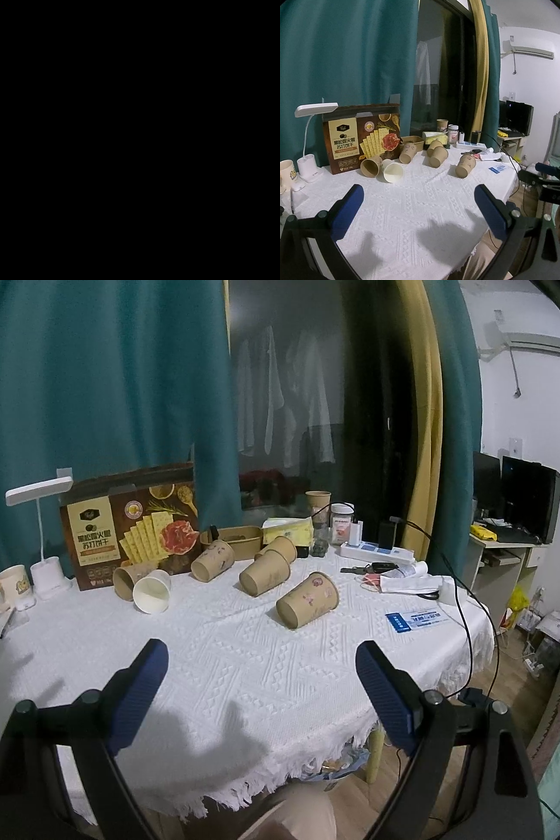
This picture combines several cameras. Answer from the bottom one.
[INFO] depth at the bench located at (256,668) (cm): 33.6
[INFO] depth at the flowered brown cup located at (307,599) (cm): 39.9
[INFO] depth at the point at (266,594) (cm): 51.3
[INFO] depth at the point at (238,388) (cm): 88.9
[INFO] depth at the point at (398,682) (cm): 7.9
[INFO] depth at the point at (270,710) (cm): 27.1
